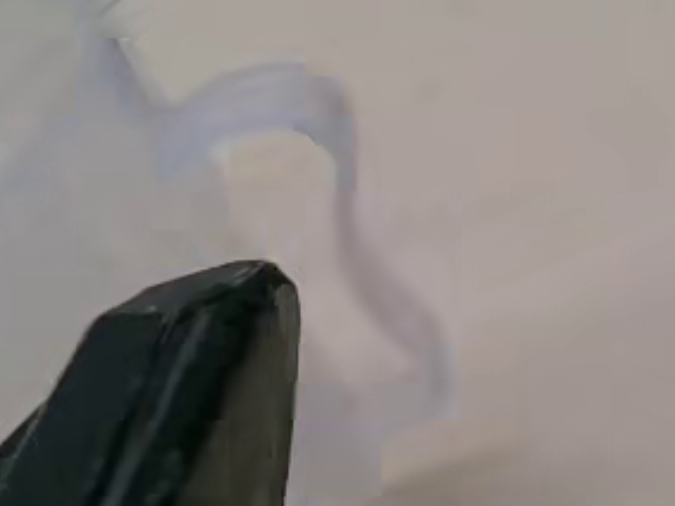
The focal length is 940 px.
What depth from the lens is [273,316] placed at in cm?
8.4

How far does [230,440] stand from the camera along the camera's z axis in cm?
7.0

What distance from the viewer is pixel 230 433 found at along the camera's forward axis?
0.07m

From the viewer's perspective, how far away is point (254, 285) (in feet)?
0.28

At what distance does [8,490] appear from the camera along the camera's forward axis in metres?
0.06

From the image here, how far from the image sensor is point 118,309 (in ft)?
0.27

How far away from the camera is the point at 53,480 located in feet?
0.21
